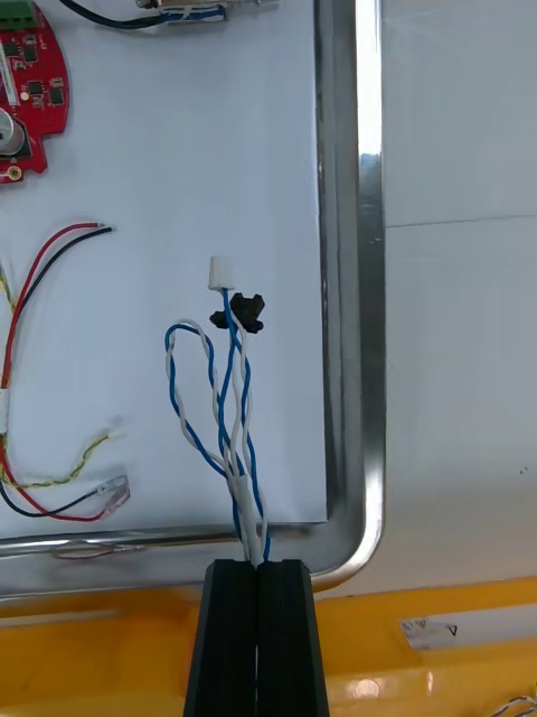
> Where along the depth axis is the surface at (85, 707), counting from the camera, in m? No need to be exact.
Estimated at 0.19 metres.
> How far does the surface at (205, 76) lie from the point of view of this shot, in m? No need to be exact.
Maybe 0.20 metres.
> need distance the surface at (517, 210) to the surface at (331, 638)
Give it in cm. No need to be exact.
Close to 24 centimetres.
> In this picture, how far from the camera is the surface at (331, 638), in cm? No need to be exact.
22 centimetres.
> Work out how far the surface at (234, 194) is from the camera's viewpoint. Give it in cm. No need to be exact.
Maybe 21 centimetres.
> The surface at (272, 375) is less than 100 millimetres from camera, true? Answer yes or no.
no
